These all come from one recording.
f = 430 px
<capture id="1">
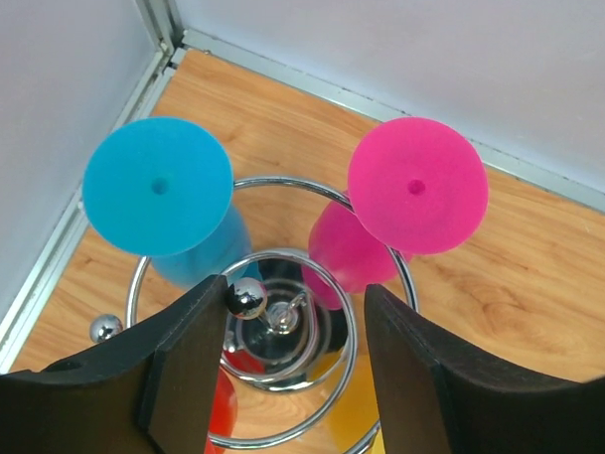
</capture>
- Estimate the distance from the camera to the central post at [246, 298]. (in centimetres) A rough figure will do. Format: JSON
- {"answer_cm": 14}
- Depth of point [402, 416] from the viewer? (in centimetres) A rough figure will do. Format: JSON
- {"answer_cm": 9}
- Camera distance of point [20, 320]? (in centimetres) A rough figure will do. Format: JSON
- {"answer_cm": 43}
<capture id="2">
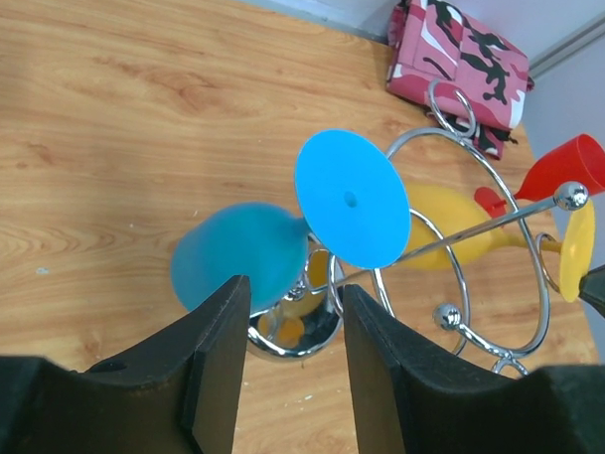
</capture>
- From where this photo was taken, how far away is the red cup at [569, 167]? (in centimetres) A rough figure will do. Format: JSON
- {"answer_cm": 56}
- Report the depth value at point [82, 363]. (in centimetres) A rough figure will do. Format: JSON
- {"answer_cm": 34}
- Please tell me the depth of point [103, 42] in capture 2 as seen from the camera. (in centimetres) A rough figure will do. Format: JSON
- {"answer_cm": 44}
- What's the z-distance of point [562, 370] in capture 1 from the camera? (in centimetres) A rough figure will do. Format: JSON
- {"answer_cm": 44}
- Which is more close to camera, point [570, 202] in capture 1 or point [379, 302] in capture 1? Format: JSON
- {"answer": "point [379, 302] in capture 1"}
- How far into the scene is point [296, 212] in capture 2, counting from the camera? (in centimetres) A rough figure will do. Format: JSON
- {"answer_cm": 50}
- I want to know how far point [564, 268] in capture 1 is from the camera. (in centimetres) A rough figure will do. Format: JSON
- {"answer_cm": 47}
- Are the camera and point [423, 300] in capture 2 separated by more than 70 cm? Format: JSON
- {"answer": false}
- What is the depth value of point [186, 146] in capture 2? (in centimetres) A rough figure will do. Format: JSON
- {"answer_cm": 45}
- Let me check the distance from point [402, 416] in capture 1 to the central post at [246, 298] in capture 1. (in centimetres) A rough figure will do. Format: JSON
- {"answer_cm": 7}
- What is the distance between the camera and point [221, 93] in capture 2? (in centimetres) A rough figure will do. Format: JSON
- {"answer_cm": 50}
